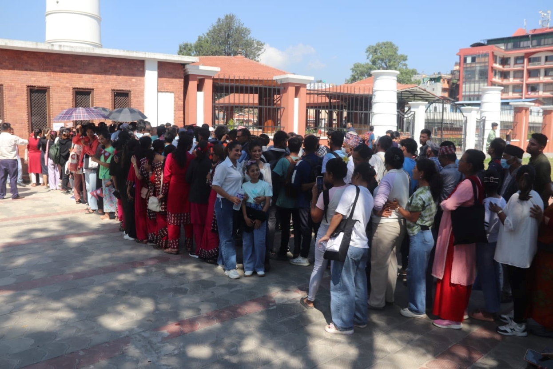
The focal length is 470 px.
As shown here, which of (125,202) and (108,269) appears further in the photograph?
(125,202)

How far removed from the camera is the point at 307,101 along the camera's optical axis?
22047 millimetres

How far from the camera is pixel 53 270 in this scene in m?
6.15

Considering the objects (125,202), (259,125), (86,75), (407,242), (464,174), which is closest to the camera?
(464,174)

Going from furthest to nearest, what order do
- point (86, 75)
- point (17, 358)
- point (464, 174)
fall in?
point (86, 75) → point (464, 174) → point (17, 358)

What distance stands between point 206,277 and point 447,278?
9.65 feet

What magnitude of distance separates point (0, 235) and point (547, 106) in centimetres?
2868

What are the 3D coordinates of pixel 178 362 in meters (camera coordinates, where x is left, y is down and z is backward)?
(0.83, 1.50, -3.99)

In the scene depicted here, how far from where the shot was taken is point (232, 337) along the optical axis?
4.45 meters

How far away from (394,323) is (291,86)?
14.8 m

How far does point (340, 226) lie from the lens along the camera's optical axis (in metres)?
4.39

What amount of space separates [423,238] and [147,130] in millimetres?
7465

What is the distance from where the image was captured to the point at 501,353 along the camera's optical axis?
4.29 m

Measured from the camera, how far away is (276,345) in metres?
4.32

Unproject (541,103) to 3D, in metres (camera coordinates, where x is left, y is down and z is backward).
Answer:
(-21.65, -6.62, -38.44)

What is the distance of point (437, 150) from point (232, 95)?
25.0m

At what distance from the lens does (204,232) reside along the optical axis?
256 inches

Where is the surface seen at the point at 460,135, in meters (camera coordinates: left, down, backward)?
(-8.85, -2.34, -22.61)

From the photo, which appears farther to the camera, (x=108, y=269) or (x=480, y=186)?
(x=108, y=269)

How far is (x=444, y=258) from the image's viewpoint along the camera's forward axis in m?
4.65

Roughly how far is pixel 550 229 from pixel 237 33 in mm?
57107

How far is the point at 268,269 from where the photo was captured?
6.29 meters

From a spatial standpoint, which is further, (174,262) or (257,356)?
(174,262)
